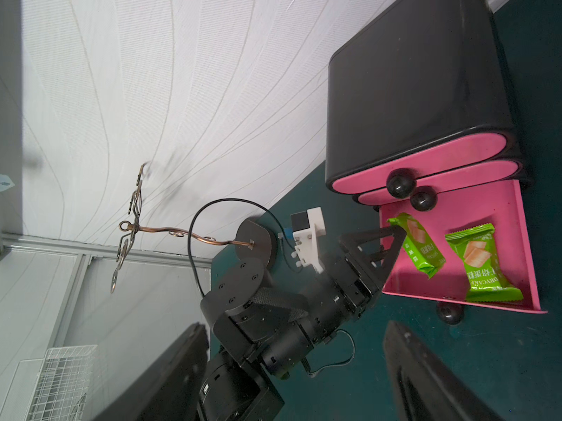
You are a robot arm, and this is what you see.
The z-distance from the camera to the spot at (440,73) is 22.0 cm.
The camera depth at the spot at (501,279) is 26.5 cm.
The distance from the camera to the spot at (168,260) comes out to 86.6 cm.
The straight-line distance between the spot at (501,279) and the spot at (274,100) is 43.3 cm.
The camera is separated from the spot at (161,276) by 85.1 cm.
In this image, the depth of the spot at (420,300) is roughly 34.8 cm.
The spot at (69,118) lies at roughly 42.4 cm from the camera.
